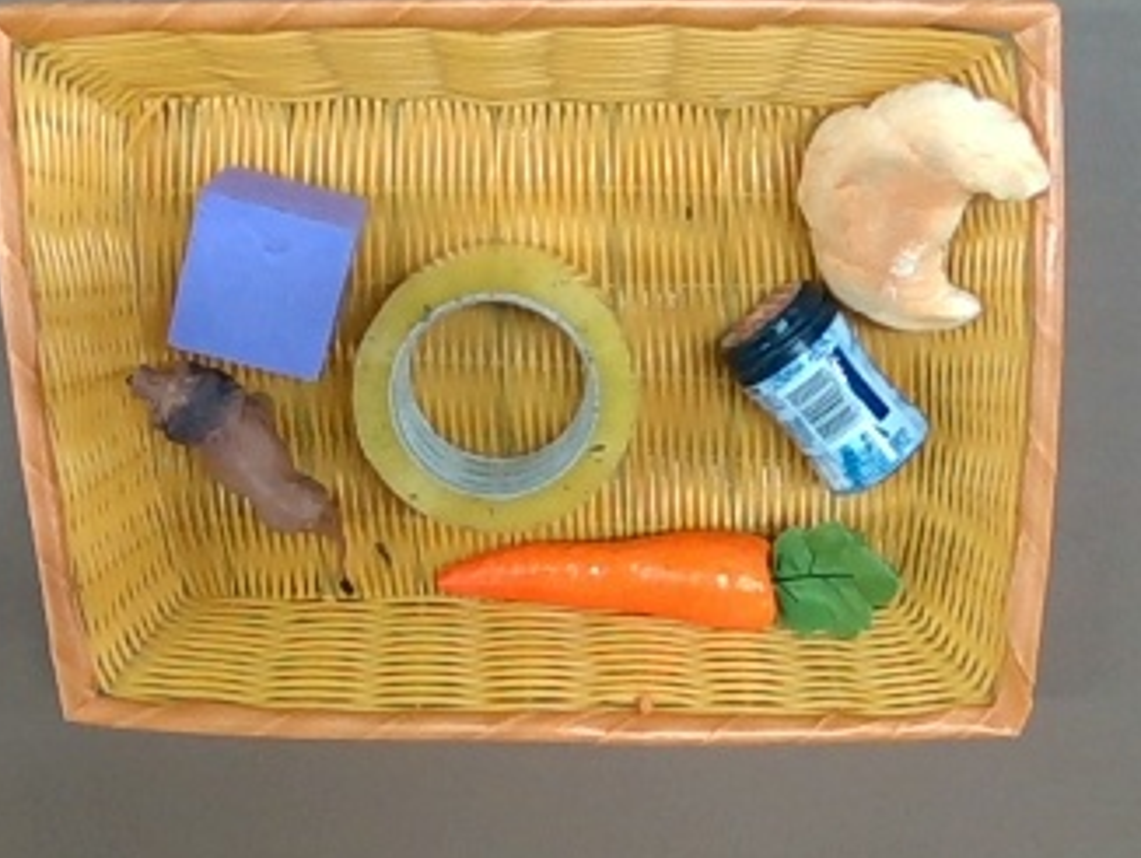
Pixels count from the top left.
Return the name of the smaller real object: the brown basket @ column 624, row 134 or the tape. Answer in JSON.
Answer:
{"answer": "tape"}
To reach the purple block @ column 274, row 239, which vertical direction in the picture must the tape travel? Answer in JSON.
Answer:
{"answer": "up"}
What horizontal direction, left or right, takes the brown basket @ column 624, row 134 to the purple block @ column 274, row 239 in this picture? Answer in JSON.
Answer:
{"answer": "left"}
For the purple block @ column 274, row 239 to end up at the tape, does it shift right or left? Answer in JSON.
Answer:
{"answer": "right"}
